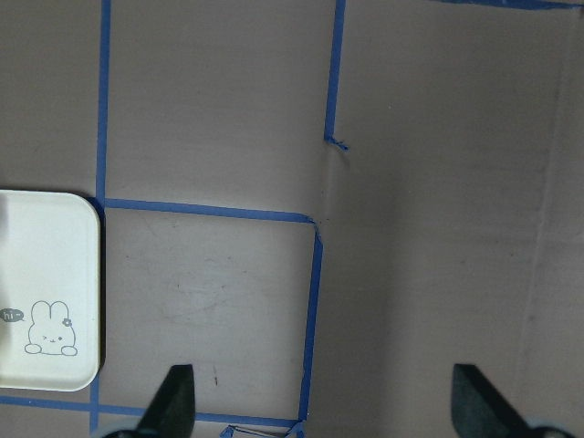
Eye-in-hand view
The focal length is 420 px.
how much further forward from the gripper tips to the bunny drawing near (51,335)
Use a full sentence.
Looking down the gripper's axis, the fingertips are behind the bunny drawing near (51,335) by 0.302m.
